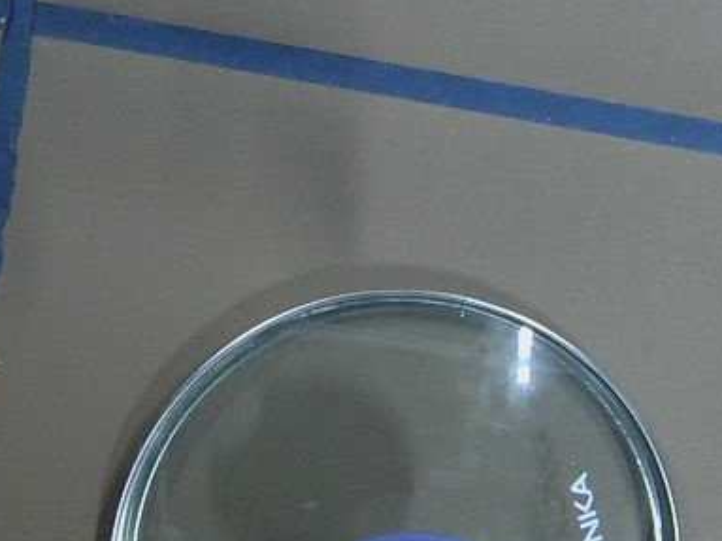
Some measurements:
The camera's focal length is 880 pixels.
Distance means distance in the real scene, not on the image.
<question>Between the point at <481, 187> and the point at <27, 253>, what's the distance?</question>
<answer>13.8 centimetres</answer>
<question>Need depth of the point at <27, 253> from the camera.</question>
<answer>26.6 centimetres</answer>
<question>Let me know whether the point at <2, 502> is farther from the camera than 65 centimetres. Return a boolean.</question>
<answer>False</answer>
